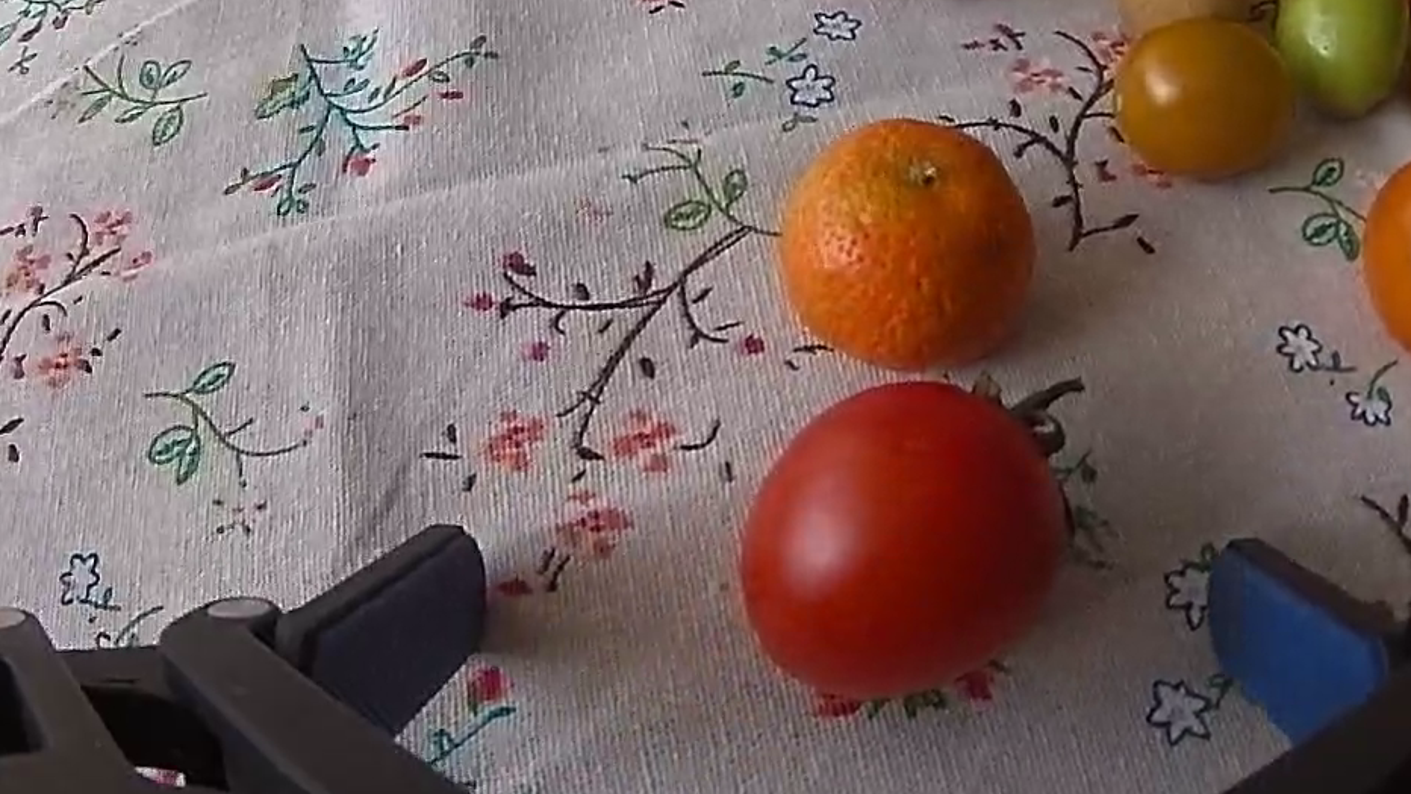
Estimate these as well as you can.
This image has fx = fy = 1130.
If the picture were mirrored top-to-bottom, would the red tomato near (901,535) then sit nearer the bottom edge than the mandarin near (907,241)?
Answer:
no
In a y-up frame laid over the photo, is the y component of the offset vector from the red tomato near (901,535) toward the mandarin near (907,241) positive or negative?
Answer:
positive
